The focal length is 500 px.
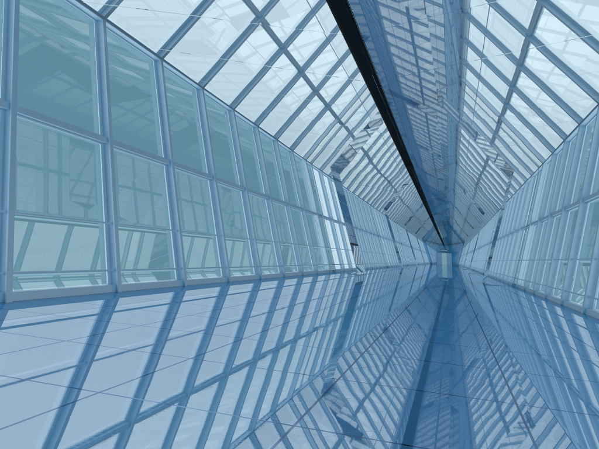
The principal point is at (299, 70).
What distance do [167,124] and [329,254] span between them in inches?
1153

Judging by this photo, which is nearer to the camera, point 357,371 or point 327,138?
point 357,371

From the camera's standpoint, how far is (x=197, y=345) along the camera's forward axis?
3748 millimetres

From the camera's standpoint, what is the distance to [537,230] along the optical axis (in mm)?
16461

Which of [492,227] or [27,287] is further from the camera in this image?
[27,287]

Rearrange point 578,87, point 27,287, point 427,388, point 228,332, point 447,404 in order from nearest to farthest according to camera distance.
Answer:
point 447,404
point 427,388
point 228,332
point 578,87
point 27,287

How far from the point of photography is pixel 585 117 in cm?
1283

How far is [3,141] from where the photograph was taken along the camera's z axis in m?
6.11

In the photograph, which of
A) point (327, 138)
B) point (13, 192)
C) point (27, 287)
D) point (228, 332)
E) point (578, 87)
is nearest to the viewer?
point (228, 332)

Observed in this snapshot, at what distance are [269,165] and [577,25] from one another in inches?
1173

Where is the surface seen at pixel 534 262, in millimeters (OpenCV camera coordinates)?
(7990, 6518, 16808)

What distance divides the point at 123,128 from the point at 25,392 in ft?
139

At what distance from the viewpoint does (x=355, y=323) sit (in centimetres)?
556

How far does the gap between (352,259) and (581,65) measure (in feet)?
45.4

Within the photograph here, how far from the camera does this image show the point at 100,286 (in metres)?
6.86

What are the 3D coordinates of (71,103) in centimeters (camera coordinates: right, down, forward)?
(-2102, 304, 4568)

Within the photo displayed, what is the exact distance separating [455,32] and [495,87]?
312 centimetres

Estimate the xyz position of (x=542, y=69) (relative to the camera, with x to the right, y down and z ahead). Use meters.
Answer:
(4.44, -0.01, 9.05)

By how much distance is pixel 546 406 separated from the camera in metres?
2.76

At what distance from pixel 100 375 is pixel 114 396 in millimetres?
414

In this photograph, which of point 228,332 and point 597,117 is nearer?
point 228,332

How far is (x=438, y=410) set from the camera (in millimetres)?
2549

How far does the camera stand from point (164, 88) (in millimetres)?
10499
